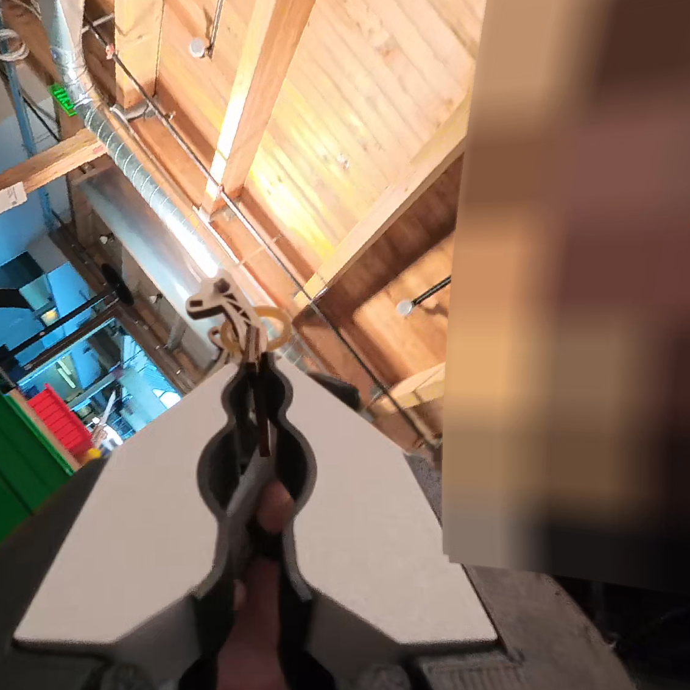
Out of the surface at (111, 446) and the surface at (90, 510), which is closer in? the surface at (90, 510)
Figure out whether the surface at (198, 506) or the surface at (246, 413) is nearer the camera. the surface at (198, 506)
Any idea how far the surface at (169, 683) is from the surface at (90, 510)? ~0.030 meters
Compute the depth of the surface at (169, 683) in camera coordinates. ~0.064 meters
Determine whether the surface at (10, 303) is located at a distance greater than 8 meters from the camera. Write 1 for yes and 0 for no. 0
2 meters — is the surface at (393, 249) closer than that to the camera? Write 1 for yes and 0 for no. 0
